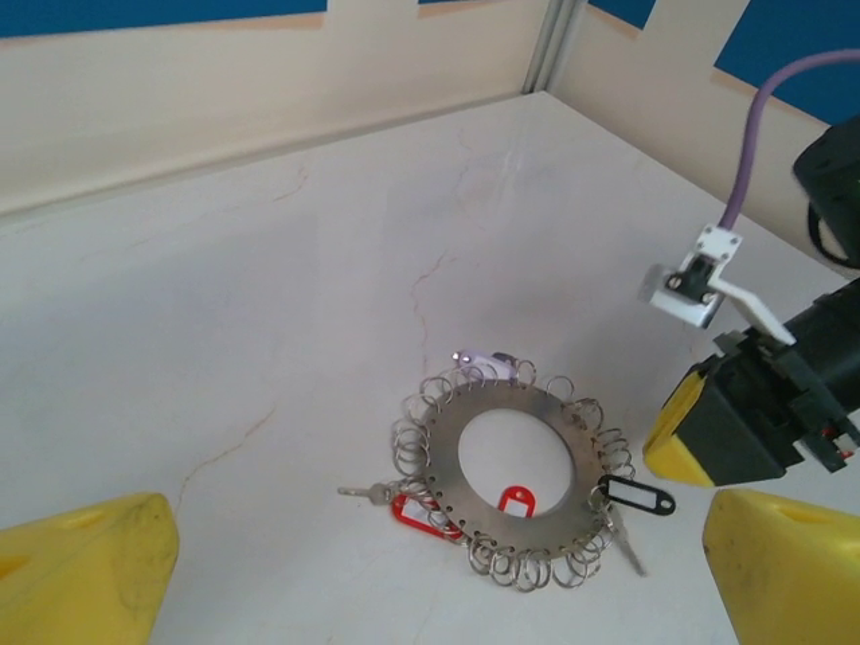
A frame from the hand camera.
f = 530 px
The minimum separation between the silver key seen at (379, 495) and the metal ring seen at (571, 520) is 2 centimeters.
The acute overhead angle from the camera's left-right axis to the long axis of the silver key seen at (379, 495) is 3 deg.
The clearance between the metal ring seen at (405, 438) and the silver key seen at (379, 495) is 3 centimeters.
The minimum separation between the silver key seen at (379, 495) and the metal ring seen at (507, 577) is 7 centimeters.
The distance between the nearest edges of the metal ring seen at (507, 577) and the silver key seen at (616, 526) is 7 centimeters.
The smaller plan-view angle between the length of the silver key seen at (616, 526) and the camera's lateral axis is 77 deg.
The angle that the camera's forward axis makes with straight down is 43 deg.
